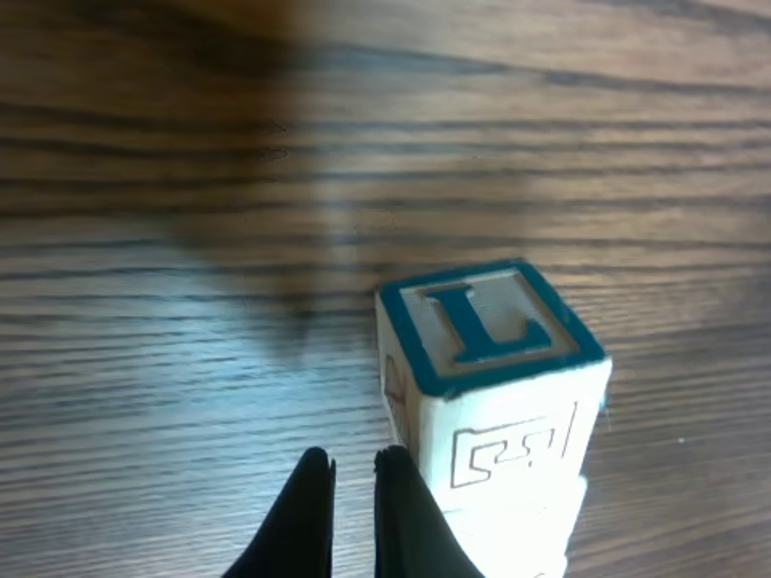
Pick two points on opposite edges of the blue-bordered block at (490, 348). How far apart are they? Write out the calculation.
True size ≈ 4.2 cm
Opposite edges: (474, 265), (521, 499)
Apparent size = √((521 − 474)² + (499 − 265)²) = 239 px
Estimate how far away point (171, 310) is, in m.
0.09
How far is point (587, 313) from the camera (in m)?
0.11
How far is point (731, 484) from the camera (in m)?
0.17
